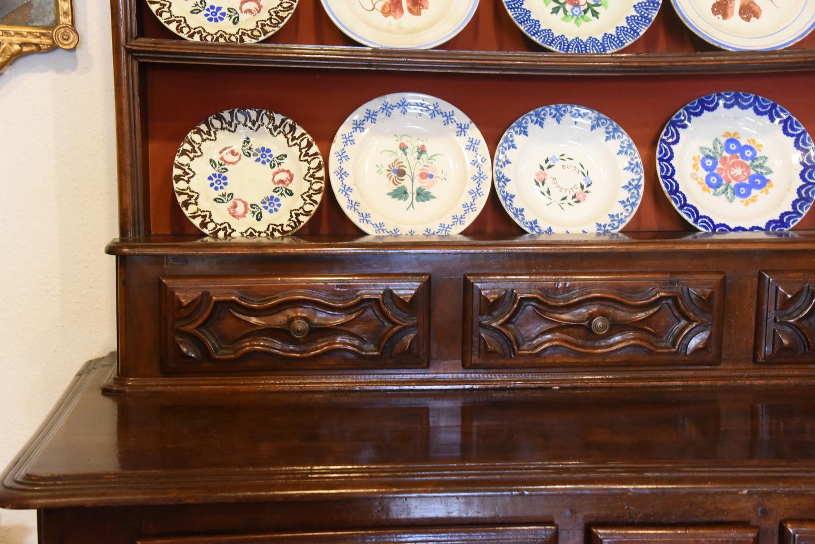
Input: How far away from the viewer does the decorative ceramic plate @ [409, 166] sit (cm)? Leave out the unit.
Output: 155
Input: How far away does the plate with brown scroll rim @ [248, 174] sit from the point where this was shot (cm)? Leave out the unit.
Output: 152
Input: What distance separates the decorative ceramic plate @ [409, 166] from the plate with brown scroll rim @ [248, 174] (cm)? Leave out the unit.
Output: 24
Input: i need the depth for the spot at pixel [92, 83]
(in cm) Leave out the unit.
Output: 151
Input: Give me the range from the camera to the spot at pixel [729, 129]. (in cm) Leave out the unit.
Output: 159
Input: Say the depth of the spot at pixel [777, 205]. (in cm) Leave out the unit.
Output: 158
